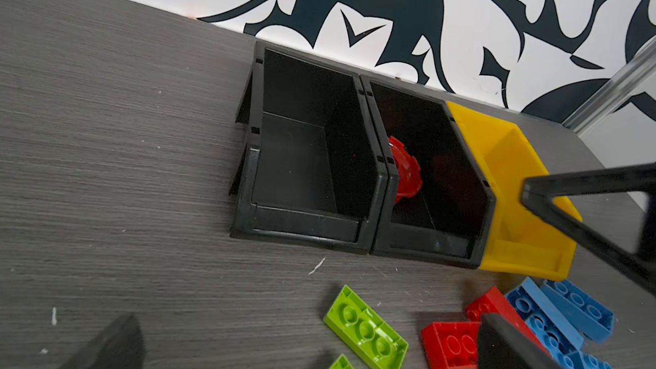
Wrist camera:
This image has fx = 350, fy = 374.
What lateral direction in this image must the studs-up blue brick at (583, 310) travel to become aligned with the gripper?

Left.

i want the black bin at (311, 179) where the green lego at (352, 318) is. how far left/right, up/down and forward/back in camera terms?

Right by 3.1 centimeters, down by 9.4 centimeters, back by 9.3 centimeters.

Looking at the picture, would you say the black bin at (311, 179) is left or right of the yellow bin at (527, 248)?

Left.

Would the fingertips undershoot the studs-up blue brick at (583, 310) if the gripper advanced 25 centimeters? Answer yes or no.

No.

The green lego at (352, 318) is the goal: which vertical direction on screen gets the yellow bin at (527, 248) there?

Down.

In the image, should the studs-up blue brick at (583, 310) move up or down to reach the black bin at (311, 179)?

Up.

